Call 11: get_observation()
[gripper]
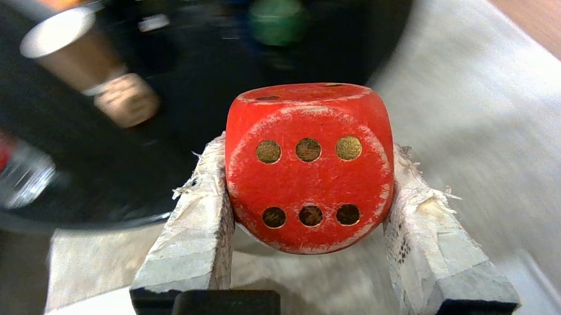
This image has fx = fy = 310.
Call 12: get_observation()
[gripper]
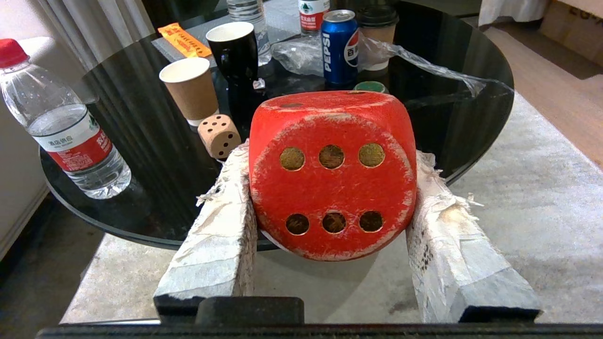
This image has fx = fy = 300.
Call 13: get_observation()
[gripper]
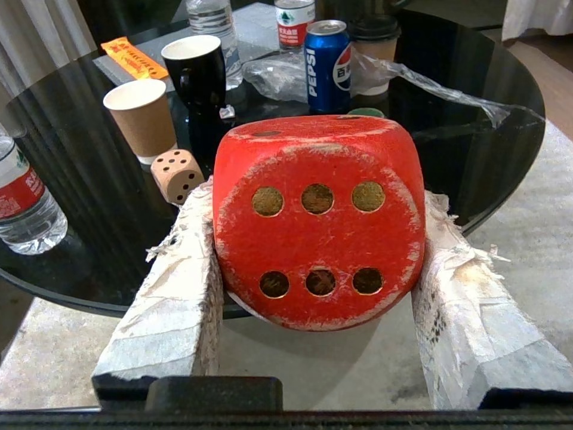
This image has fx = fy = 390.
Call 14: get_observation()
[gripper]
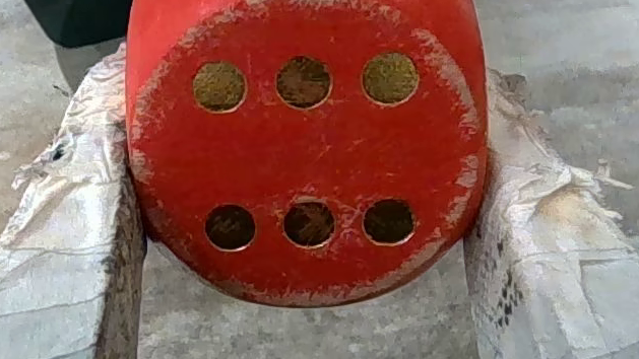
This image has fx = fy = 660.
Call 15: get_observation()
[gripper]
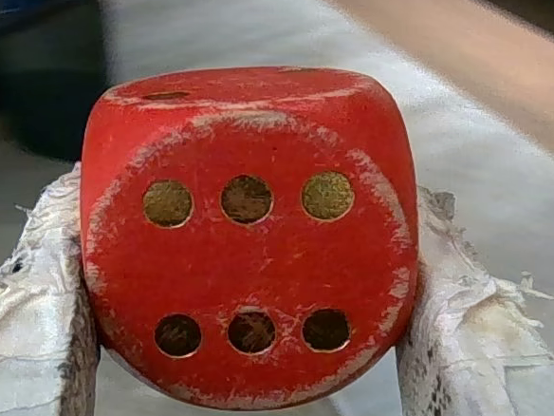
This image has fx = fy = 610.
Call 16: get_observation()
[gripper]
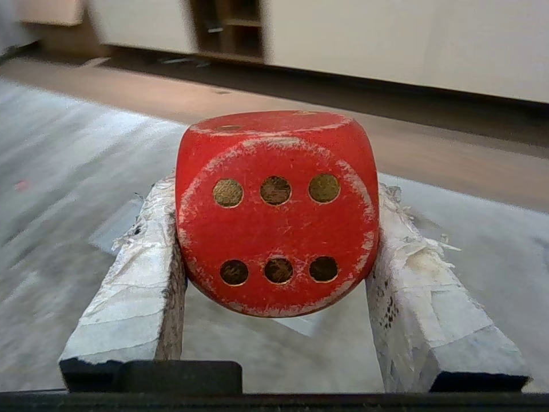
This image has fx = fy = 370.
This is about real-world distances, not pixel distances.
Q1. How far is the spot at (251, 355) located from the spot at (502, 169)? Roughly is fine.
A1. 0.91 m

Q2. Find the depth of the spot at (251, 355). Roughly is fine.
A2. 0.75 m

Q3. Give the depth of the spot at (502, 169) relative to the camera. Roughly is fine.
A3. 1.14 m

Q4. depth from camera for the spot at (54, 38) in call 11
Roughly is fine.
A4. 0.41 m

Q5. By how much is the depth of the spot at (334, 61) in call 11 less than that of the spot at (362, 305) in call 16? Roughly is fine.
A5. 0.39 m

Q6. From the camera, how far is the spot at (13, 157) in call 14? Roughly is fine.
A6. 1.00 m

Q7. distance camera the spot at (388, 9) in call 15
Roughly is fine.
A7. 1.63 m

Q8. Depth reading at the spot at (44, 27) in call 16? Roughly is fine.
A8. 2.00 m

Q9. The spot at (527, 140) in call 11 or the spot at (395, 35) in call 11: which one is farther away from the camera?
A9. the spot at (527, 140) in call 11

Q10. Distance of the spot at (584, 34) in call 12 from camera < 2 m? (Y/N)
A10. Y

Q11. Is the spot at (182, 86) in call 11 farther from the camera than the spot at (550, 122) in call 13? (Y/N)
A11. N

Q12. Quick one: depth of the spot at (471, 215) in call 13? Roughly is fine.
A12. 0.41 m

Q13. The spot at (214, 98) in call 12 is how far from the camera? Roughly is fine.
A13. 0.52 m

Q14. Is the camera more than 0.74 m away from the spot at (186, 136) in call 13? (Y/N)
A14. N

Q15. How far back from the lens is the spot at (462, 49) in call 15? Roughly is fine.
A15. 1.47 m

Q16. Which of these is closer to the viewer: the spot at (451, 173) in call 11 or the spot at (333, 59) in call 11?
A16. the spot at (333, 59) in call 11

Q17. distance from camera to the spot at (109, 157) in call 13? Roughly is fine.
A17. 0.57 m

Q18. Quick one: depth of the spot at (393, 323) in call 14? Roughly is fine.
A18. 0.81 m

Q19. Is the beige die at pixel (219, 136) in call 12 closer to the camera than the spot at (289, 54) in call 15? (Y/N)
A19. Y

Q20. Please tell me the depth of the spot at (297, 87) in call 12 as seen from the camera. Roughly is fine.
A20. 0.59 m

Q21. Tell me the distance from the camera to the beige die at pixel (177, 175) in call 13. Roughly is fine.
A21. 0.44 m

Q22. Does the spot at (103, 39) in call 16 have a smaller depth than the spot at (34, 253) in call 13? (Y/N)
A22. N

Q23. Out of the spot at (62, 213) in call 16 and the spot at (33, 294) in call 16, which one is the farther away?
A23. the spot at (62, 213) in call 16

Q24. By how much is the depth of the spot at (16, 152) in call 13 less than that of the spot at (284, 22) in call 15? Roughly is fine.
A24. 1.22 m

